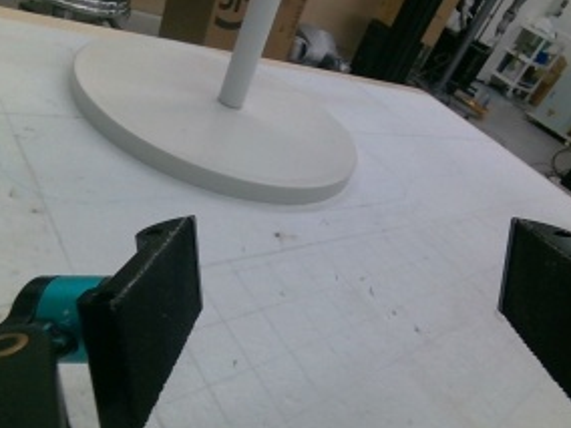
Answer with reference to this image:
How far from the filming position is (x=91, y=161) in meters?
0.23

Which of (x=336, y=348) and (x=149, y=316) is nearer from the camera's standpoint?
(x=149, y=316)

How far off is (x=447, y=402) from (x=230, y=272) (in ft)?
0.37

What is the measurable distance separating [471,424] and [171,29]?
74.31 inches

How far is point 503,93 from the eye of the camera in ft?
16.13

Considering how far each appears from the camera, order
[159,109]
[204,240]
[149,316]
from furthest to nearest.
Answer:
[159,109], [204,240], [149,316]

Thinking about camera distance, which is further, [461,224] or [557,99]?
[557,99]

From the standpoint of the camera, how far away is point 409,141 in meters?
0.47

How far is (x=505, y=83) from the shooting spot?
191.53 inches

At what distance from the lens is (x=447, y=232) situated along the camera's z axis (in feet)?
1.07

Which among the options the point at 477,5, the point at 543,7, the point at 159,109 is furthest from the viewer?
the point at 543,7

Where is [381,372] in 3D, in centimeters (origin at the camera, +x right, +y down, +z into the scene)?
(4.2, 7.0, 18.7)

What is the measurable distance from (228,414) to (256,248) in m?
0.09

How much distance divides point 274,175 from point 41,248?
137 mm

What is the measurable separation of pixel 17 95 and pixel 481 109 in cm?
417.9

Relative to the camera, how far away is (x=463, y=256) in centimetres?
30.5

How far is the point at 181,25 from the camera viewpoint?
1745 mm

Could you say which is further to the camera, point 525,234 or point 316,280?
point 316,280

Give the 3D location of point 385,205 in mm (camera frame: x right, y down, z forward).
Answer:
(75, -6, 322)

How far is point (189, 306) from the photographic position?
0.309ft

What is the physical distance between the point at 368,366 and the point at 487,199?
298 mm

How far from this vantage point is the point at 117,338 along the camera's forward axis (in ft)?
0.22

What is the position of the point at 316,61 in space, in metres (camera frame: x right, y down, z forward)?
(0.178, -0.857, 2.452)
